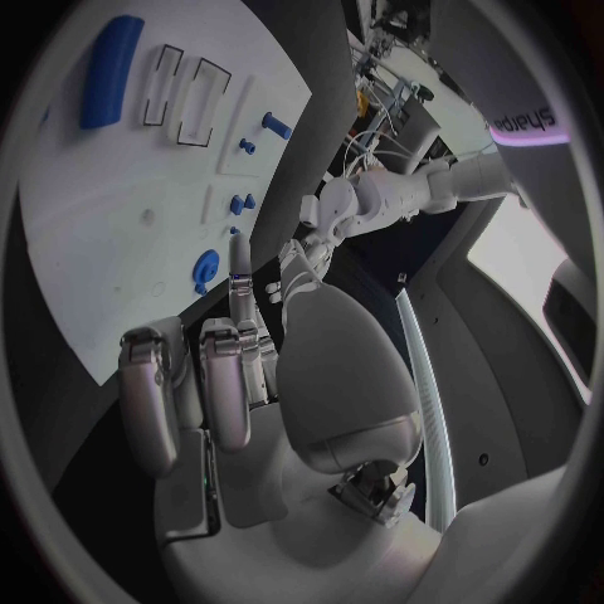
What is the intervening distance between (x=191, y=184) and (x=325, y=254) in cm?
28.3

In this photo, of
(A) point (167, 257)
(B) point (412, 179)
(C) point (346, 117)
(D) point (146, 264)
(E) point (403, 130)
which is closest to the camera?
(D) point (146, 264)

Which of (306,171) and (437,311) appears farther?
(437,311)

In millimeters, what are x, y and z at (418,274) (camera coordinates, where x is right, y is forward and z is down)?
(2181, 2587, -384)

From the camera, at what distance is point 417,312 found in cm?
226.6

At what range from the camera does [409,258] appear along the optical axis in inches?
100.73

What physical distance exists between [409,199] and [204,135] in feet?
1.373

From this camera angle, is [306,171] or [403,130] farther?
[403,130]

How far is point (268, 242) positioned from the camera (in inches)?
22.54

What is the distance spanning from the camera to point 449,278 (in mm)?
1787

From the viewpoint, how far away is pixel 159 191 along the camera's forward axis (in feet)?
0.426

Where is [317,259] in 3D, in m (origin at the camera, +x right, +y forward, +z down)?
(0.044, 0.362, -0.072)

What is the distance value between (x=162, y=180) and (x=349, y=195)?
1.009 ft

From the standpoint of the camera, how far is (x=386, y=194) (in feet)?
1.027

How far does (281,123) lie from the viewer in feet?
0.607

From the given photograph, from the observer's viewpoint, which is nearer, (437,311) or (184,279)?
(184,279)

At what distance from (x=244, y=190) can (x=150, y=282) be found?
195 millimetres

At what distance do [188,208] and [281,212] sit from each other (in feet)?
1.173

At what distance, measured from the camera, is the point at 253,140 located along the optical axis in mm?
202

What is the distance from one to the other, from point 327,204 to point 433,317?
2.356 metres

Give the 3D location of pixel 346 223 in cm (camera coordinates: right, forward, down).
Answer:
(10.5, 33.8, -13.4)

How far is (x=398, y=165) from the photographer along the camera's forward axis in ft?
3.981

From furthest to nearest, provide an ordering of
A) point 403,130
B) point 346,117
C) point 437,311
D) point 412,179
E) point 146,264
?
point 437,311 > point 403,130 > point 346,117 > point 412,179 > point 146,264
